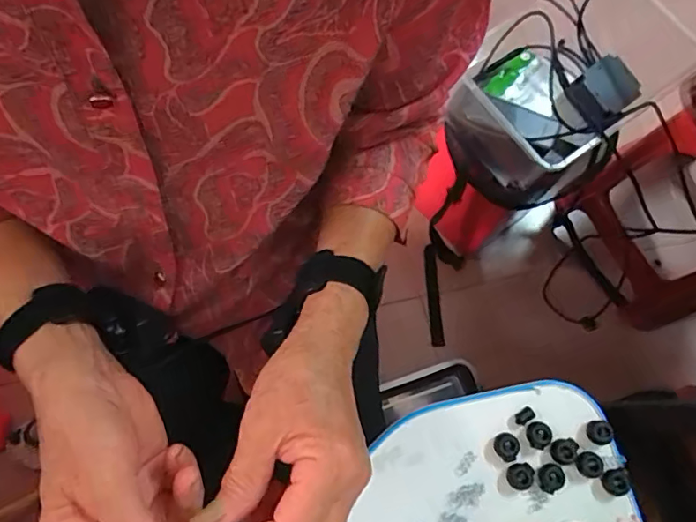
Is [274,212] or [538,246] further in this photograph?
[538,246]

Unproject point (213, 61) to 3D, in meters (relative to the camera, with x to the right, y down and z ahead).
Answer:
(-0.069, -0.102, 0.260)

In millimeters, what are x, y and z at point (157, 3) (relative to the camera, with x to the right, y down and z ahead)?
(-81, -110, 216)

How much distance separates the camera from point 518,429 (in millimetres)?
383

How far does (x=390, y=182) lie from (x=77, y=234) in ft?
0.73

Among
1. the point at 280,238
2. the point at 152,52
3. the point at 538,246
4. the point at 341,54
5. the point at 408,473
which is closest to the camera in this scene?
the point at 152,52

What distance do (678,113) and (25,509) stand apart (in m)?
1.17

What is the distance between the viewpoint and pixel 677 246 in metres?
1.06

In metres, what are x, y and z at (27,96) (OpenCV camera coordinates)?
(-0.161, -0.083, 0.253)

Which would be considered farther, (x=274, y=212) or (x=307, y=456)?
(x=274, y=212)

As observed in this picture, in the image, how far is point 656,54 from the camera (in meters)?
0.76

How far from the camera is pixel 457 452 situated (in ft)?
1.25

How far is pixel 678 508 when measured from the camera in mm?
522

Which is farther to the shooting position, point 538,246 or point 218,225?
point 538,246

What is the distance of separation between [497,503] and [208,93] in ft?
1.10

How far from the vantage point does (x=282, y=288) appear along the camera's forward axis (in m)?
0.48

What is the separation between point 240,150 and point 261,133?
20mm

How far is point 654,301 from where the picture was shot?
3.167 feet

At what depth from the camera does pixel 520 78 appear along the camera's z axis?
84.4 centimetres

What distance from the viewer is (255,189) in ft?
1.19

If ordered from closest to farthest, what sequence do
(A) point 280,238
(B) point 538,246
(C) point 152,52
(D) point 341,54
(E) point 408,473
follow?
(C) point 152,52, (D) point 341,54, (E) point 408,473, (A) point 280,238, (B) point 538,246

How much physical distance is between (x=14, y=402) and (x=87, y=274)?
2.464ft

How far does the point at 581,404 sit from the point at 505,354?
71.2 centimetres
